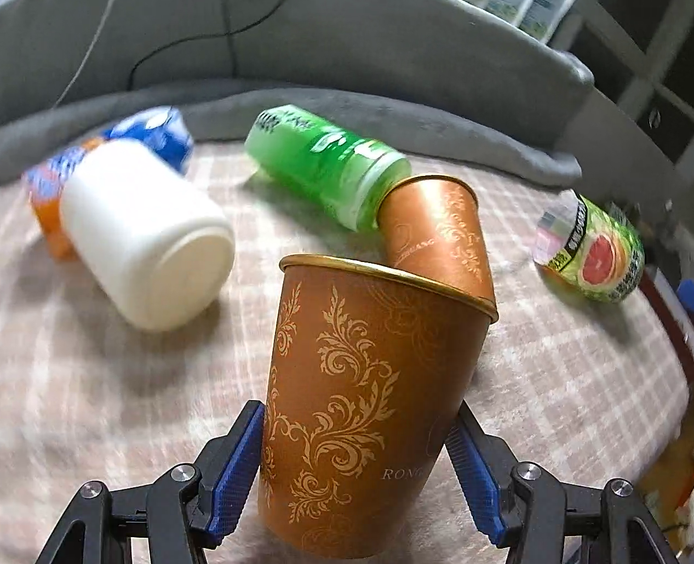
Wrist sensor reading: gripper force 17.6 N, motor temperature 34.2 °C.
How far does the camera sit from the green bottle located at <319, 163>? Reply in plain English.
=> The camera is 21 cm from the green bottle located at <319, 163>.
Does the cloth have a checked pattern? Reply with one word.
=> Yes
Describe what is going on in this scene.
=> A gripper with two black and blue fingers is at a brown paper cup decorated with gold swirls, with a similar cup just behind it. Around them on a checked cloth are a white container, a green bottle, a blue and orange packet and a bottle with a fruit picture on its label. A grey padded surface curves around the back.
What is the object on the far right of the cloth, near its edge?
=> It is a bottle lying on its side with a cut citrus fruit pictured on its label.
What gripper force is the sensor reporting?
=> The gripper force is 17.6 N.
